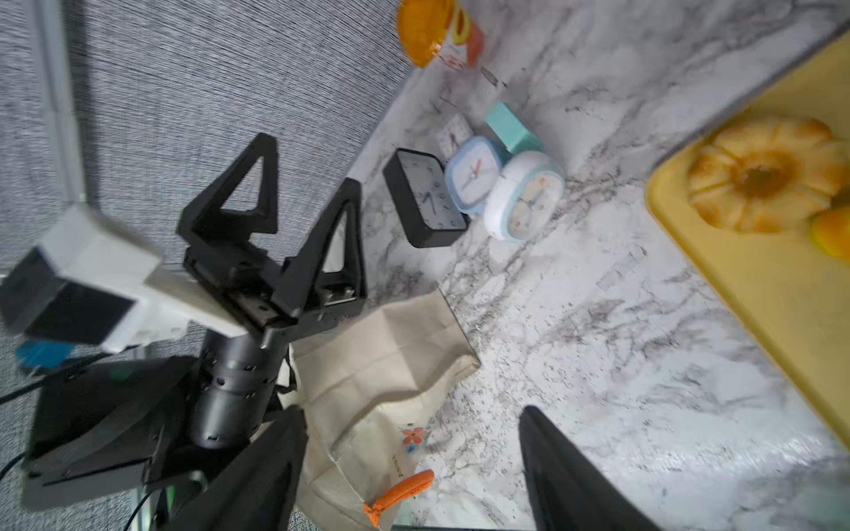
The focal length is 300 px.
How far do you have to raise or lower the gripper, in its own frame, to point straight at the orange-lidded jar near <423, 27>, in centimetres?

The up/down offset of the orange-lidded jar near <423, 27> from the tool axis, in the gripper's own frame, is 16.7 cm up.

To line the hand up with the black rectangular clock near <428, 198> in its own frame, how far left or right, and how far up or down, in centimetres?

In gripper coordinates, pointing the fingers straight at the black rectangular clock near <428, 198> calls for a shift of 1.7 cm right and 3.7 cm down.

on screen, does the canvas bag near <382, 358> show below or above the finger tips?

The canvas bag near <382, 358> appears above the finger tips in the image.

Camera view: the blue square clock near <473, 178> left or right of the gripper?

Relative to my fingers, the blue square clock near <473, 178> is on my right.

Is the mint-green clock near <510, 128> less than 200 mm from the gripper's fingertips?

Nope

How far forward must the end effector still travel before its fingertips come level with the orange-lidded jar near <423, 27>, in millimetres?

Only counting the approach direction, the orange-lidded jar near <423, 27> is forward of the fingertip plane by 417 mm.

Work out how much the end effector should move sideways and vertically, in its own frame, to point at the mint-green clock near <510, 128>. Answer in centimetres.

To line the gripper up with the mint-green clock near <510, 128> in its own frame, it should move 11.5 cm right and 5.7 cm up.

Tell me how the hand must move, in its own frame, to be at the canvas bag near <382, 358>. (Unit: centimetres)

In the tool frame, the offset from the fingertips to the canvas bag near <382, 358> is 4.7 cm left, 22.0 cm down and 25.6 cm forward.

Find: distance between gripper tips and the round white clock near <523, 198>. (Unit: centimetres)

Measured from the fingertips, the round white clock near <523, 198> is 30.6 cm away.

